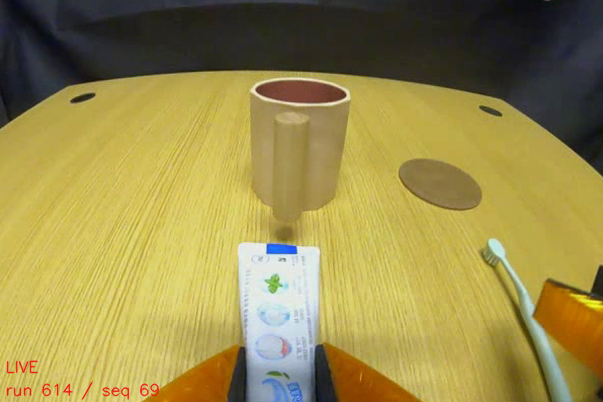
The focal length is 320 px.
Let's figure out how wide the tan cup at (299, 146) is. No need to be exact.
6 cm
